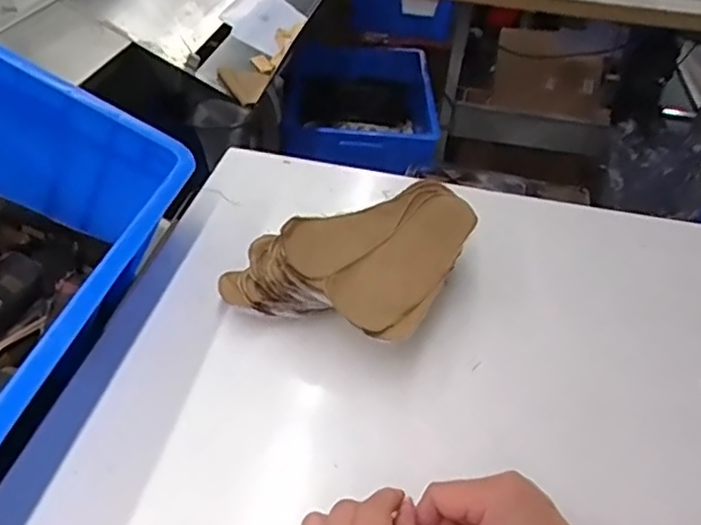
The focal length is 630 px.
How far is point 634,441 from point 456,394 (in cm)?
22.2

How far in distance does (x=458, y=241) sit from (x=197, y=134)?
963 millimetres

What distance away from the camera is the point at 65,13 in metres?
0.995

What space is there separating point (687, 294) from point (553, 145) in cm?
135.0

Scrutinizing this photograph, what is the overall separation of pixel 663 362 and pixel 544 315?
0.154 metres

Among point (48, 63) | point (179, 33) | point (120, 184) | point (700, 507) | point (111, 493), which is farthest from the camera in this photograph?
point (179, 33)

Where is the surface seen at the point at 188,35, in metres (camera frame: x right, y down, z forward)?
(-0.288, -0.404, 1.116)

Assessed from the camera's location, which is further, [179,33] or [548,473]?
[179,33]

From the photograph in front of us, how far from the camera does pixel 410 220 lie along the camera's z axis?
0.596 metres

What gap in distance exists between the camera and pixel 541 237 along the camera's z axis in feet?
2.428

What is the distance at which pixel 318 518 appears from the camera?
0.385 metres

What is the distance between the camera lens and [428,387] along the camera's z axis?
2.413 ft

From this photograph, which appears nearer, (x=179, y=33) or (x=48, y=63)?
(x=48, y=63)

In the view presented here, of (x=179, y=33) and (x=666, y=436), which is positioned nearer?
(x=666, y=436)

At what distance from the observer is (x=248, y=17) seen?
126.2 centimetres

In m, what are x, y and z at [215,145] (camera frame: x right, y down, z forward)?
(-0.302, -0.263, 1.407)

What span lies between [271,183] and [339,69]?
3.128ft

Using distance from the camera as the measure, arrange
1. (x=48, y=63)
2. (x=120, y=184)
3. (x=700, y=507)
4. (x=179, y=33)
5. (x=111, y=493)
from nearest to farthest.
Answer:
(x=111, y=493)
(x=120, y=184)
(x=700, y=507)
(x=48, y=63)
(x=179, y=33)

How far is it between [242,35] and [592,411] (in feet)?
3.073

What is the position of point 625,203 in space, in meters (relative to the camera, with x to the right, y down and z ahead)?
(0.684, -0.148, 1.560)

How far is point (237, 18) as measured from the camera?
1.258 metres

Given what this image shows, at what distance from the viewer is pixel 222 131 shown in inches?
55.03

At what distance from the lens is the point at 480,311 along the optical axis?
778mm
